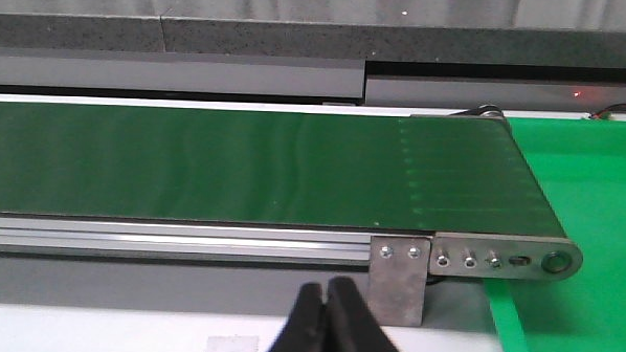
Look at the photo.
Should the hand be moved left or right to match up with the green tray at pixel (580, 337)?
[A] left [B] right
B
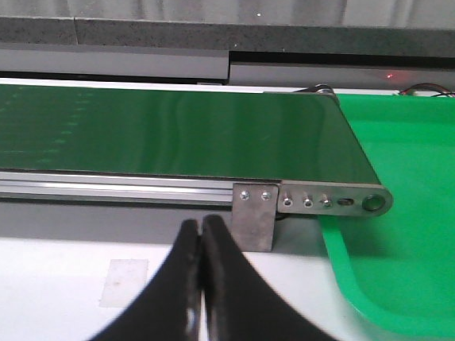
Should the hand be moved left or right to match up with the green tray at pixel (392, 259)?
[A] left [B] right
B
